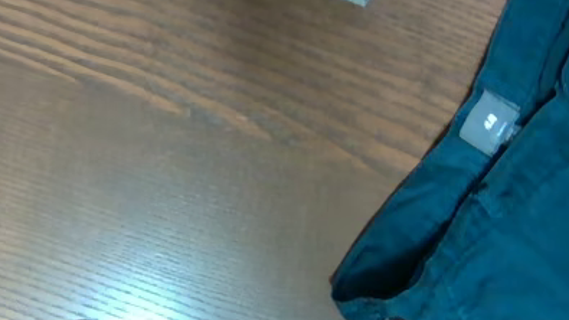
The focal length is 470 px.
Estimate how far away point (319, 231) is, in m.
0.329
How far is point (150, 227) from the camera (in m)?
0.323
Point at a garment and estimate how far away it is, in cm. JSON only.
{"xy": [522, 250], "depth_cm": 33.2}
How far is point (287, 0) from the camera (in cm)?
32.5
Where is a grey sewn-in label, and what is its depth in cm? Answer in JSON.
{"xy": [490, 127], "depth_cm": 32.8}
